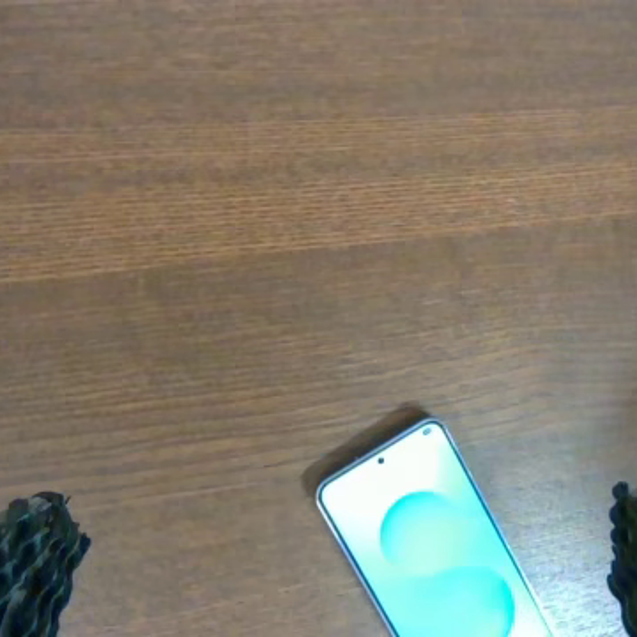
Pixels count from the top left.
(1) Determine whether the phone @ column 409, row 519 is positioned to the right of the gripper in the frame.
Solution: Yes
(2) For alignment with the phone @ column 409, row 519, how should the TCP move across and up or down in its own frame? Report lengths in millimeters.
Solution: 29 right and 132 down
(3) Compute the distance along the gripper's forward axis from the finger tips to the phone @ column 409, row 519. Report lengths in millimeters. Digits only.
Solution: 132
